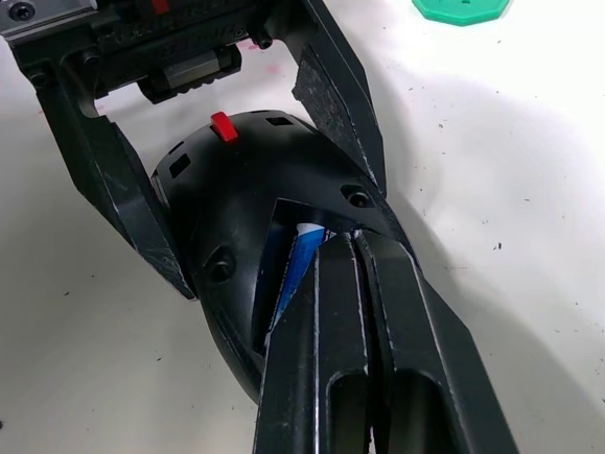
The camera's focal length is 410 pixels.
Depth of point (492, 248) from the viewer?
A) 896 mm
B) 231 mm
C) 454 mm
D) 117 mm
D) 117 mm

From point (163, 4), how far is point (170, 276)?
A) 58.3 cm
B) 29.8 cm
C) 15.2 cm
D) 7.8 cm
D) 7.8 cm

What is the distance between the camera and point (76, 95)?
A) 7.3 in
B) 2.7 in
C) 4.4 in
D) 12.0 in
C) 4.4 in

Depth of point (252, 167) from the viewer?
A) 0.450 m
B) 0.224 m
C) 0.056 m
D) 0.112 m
D) 0.112 m

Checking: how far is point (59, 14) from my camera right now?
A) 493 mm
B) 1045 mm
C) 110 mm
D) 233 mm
C) 110 mm

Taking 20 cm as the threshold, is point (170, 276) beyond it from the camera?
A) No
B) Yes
A) No

